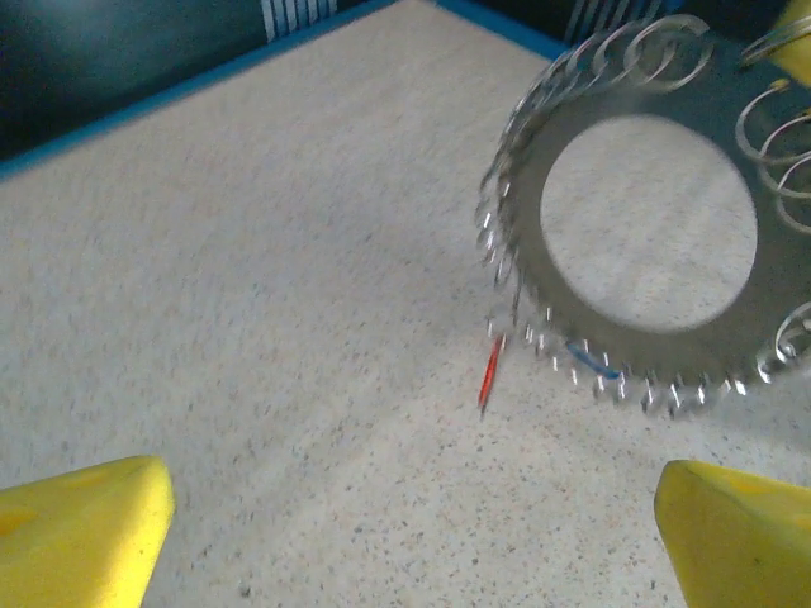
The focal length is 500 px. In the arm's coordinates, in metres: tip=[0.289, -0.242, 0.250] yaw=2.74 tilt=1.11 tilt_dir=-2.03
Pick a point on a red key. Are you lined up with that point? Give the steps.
Red key: pixel (491, 370)
Where the gripper would land if lowered vertically: (370, 602)
Offset right in the image ≈ 0.084 m
Offset up in the image ≈ 0.154 m
Image right, in the arm's axes = (cos(yaw), sin(yaw)) = (cos(2.74), sin(2.74)) = (-0.920, 0.391)
Image up, in the arm's axes = (-sin(yaw), cos(yaw)) = (-0.391, -0.920)
Move = offset right × image right + offset up × image up = 0.084 × (-0.920, 0.391) + 0.154 × (-0.391, -0.920) = (-0.137, -0.109) m
Target = tip + move = (0.289, -0.242) + (-0.137, -0.109) = (0.152, -0.351) m
Distance to move = √((-0.137)² + (-0.109)²) = 0.175 m
Lined up (within 0.02 m)? 0.175 ≥ 0.02, so no
